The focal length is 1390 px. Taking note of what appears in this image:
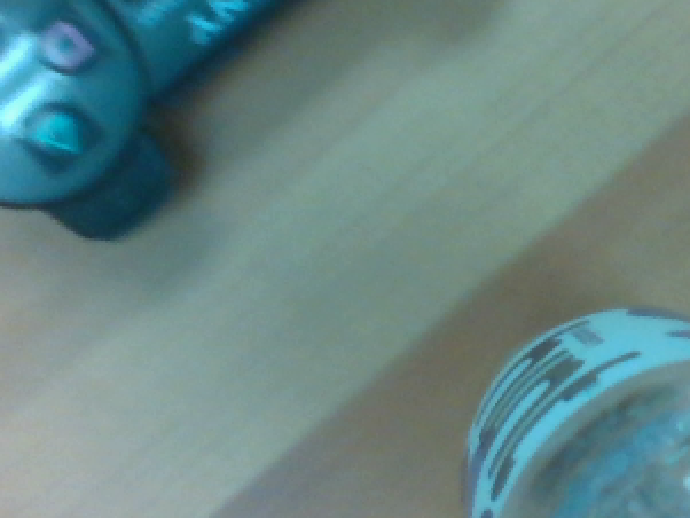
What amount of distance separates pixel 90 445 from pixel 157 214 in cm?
5.3

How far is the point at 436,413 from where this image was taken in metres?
0.320

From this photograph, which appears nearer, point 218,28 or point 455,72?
point 218,28

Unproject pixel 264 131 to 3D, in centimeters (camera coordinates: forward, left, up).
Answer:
(31.6, 1.8, 2.9)

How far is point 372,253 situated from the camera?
1.042 ft

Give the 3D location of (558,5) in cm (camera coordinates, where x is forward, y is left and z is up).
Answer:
(31.5, -4.9, 5.8)

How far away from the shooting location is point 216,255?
0.318 m

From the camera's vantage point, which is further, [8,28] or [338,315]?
[338,315]

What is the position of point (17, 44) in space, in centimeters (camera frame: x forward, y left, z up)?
(27.2, 6.3, 4.1)

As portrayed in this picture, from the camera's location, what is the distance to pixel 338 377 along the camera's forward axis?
0.319 metres

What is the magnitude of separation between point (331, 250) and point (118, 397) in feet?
0.188

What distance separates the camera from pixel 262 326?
0.319m

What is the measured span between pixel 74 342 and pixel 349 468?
6.8 cm

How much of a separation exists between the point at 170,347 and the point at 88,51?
2.99 inches

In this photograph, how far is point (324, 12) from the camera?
315 mm

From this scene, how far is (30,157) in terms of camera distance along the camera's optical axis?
0.276m

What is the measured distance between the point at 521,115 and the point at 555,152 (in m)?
0.012

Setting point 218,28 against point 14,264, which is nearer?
point 218,28

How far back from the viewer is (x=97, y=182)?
0.279 metres

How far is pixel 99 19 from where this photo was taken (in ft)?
0.895

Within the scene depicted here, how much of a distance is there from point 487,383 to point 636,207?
5.3 centimetres
